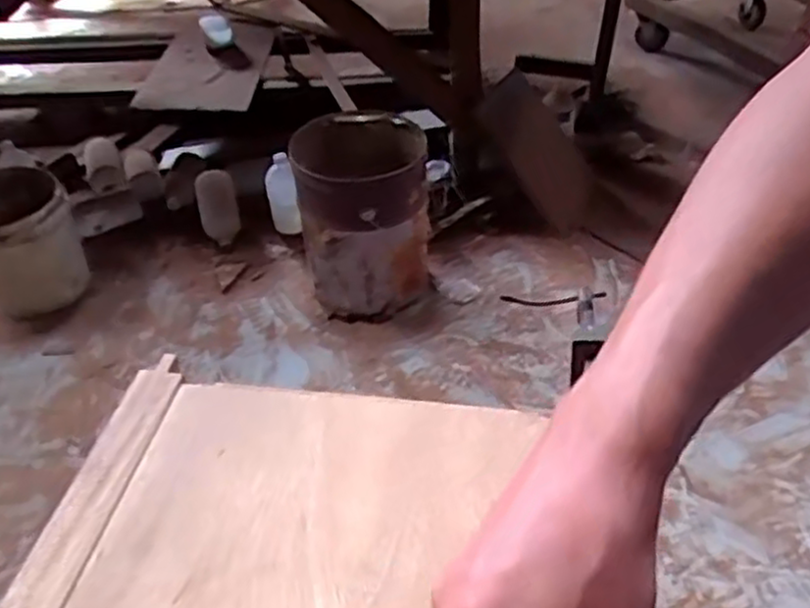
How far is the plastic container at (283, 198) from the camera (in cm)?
188.2
